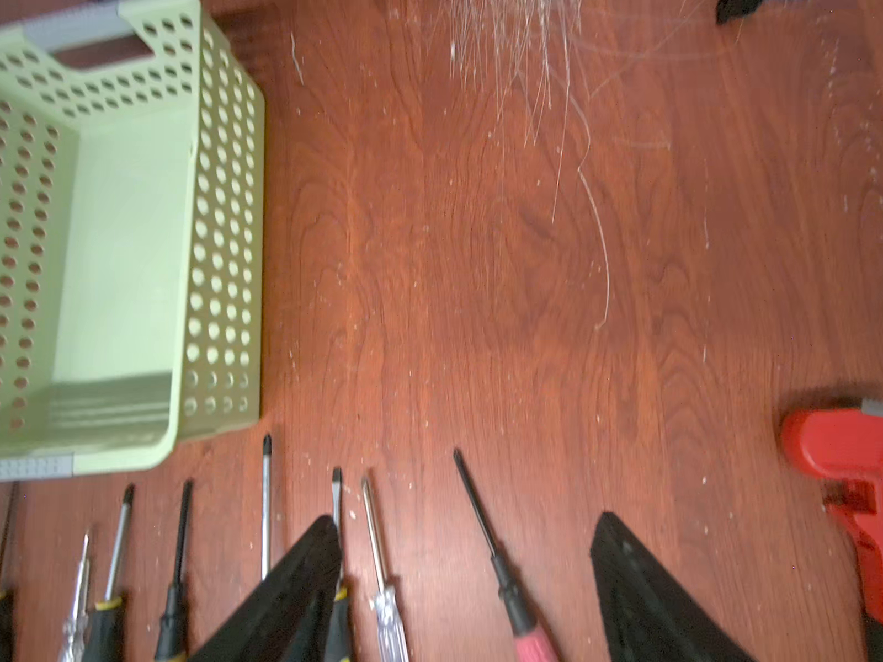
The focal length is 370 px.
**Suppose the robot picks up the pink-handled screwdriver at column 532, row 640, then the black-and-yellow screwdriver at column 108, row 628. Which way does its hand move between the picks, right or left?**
left

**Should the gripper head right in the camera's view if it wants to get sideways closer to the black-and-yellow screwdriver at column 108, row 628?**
no

